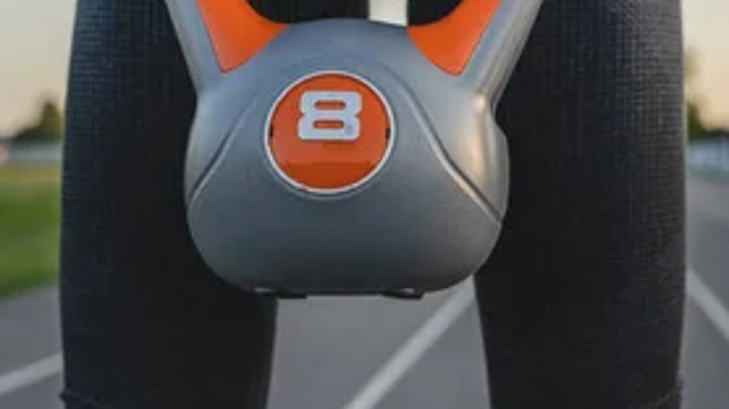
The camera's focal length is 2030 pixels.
Operator: Jaw opening for the orange circle label in cm?
Robot: Close to 6.8 cm.
Operator: Need depth of the kettlebell from the camera. Measure in cm.
Robot: I'd estimate 110.1 cm.
Operator: What's the depth to the orange kettlebell handle at (260, 30) in cm?
Robot: Close to 116.0 cm.
